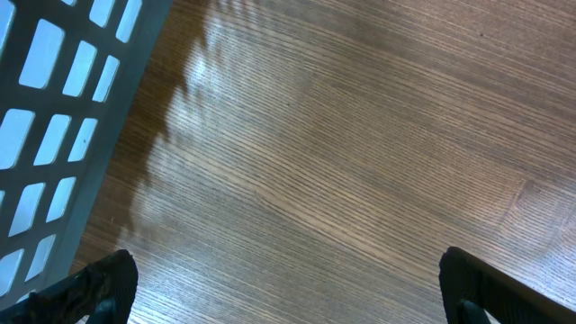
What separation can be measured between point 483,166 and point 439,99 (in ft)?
0.19

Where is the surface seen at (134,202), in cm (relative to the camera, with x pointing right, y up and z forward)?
(-11.6, -3.0, 21.9)

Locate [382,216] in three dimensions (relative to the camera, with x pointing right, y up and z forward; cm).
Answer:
(6.6, -3.8, 20.8)

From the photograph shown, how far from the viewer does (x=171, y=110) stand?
0.22 m

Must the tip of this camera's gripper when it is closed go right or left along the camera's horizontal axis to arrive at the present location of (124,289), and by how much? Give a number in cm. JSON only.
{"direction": "left", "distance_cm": 4.9}

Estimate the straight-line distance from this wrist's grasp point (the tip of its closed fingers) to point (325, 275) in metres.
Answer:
0.13

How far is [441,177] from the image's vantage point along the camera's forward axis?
8.07 inches

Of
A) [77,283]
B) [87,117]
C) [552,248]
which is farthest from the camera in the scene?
[552,248]

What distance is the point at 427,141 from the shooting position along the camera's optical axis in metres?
0.20

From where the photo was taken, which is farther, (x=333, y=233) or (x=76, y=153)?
(x=333, y=233)

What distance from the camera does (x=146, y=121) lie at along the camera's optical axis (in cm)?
21.7

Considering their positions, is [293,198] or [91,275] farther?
[293,198]

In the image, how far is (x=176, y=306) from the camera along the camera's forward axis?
0.717 feet

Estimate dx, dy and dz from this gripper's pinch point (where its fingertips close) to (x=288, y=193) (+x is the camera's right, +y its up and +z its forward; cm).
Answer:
(0.1, 1.1, 11.6)

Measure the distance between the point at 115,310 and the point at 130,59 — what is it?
153mm

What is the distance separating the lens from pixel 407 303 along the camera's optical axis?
0.683 feet

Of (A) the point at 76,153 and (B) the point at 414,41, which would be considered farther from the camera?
(B) the point at 414,41

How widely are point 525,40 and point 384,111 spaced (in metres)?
0.11

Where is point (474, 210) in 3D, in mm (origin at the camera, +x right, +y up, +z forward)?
(131, -33, 204)

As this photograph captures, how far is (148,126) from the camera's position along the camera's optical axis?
217mm

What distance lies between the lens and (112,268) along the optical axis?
0.08m

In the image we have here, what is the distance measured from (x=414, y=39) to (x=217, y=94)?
0.479 ft

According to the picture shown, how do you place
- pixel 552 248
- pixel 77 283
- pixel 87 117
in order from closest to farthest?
1. pixel 77 283
2. pixel 87 117
3. pixel 552 248

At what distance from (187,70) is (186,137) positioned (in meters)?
0.05

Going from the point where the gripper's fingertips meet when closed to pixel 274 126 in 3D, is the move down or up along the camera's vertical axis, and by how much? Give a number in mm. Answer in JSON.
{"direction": "up", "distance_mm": 60}

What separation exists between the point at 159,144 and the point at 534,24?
278 mm

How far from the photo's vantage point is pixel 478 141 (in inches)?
7.99
